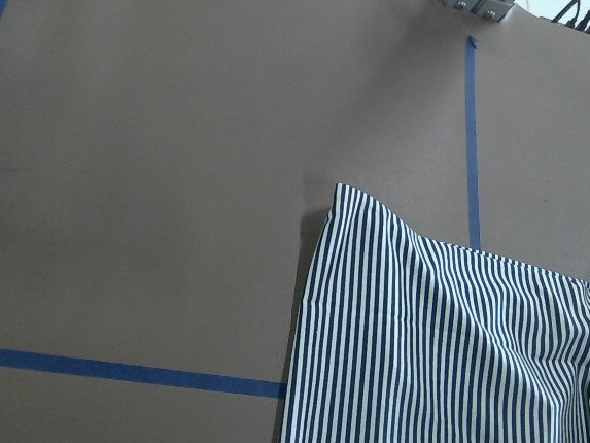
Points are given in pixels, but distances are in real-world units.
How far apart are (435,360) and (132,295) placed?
0.724 ft

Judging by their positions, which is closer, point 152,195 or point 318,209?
point 152,195

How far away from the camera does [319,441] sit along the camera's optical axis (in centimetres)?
31.1

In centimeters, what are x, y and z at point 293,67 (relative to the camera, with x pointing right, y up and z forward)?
(-0.1, 13.1, 41.0)

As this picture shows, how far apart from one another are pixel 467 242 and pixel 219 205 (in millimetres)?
205

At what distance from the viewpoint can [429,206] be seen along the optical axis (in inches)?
15.68

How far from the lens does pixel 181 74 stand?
381mm

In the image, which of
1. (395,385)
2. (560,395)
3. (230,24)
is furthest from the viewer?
(230,24)

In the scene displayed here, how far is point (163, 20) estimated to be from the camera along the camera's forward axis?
394 millimetres

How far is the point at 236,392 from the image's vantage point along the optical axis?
12.27 inches

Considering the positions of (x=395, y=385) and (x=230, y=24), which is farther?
(x=230, y=24)

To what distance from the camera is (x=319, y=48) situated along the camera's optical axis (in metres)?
0.42

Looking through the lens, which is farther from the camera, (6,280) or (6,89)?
(6,89)

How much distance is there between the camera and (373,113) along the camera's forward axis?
1.359 ft

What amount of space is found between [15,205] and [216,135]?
0.15 meters

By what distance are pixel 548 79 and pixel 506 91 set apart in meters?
0.06

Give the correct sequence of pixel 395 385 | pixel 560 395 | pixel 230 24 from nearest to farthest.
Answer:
pixel 395 385, pixel 560 395, pixel 230 24

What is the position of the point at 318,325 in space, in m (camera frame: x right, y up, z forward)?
(0.017, -0.073, 0.338)

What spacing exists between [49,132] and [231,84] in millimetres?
140

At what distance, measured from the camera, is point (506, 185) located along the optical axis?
424 mm

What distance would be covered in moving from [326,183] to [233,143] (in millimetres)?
80

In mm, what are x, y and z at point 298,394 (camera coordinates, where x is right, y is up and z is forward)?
(2, -115, 318)

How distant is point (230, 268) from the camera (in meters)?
0.34
